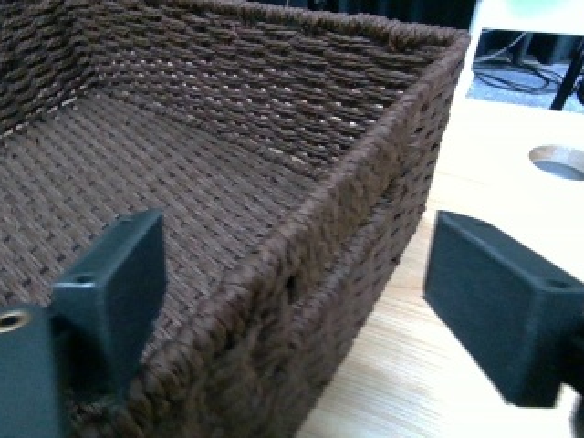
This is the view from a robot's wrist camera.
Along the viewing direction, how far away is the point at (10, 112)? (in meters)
0.343 m.
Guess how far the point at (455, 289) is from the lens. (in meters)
The depth is 0.095 m.
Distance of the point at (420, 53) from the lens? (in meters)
The camera is 0.210 m from the point at (420, 53).
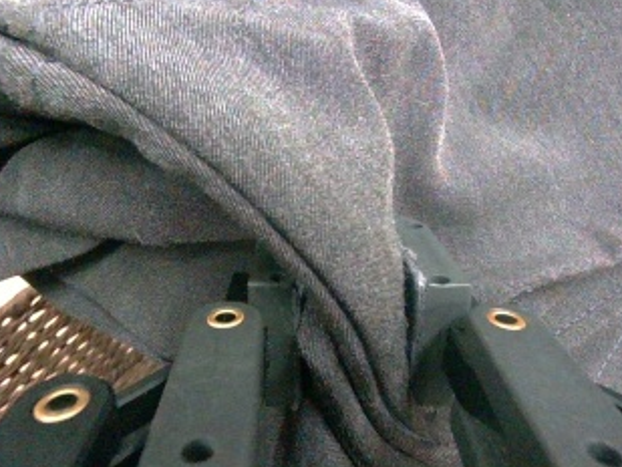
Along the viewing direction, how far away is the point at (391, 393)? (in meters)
0.078 m.
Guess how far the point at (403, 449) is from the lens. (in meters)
The depth is 0.080 m.
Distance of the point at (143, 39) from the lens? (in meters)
The camera is 0.070 m from the point at (143, 39).
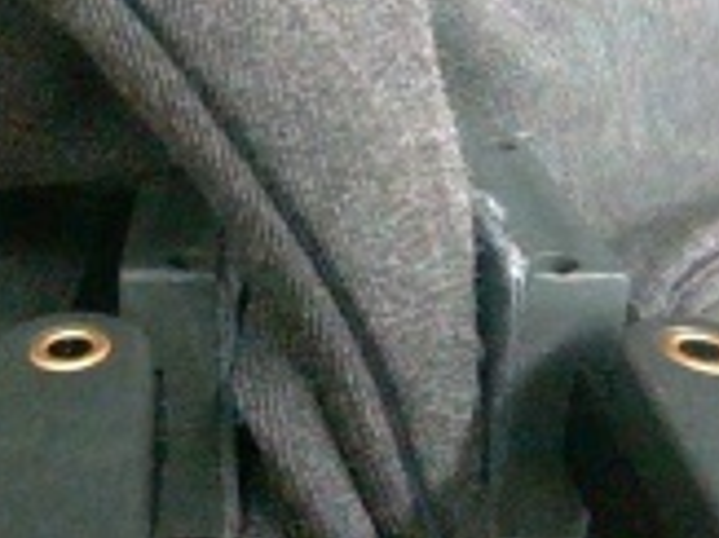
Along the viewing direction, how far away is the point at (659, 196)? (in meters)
0.113 m.
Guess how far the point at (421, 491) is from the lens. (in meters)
The depth is 0.081 m.
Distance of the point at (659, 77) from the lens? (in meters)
The camera is 0.116 m from the point at (659, 77).
